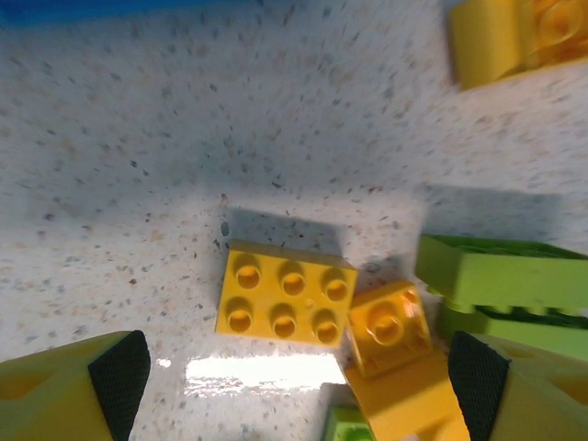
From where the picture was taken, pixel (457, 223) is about 157 mm away.
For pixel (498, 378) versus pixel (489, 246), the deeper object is pixel (489, 246).
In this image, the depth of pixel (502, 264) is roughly 128 mm.
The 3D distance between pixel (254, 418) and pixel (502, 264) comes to 120 mm.
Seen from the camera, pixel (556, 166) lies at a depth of 160 mm.
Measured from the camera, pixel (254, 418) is 156 mm away.
